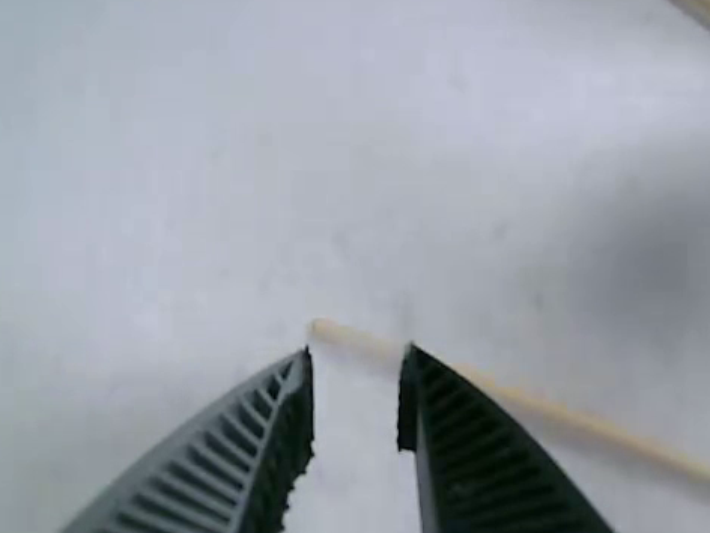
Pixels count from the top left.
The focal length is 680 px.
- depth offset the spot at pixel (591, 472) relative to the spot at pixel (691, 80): -6 cm.
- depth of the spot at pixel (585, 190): 24 cm.
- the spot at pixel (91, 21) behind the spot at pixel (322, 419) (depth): 11 cm.
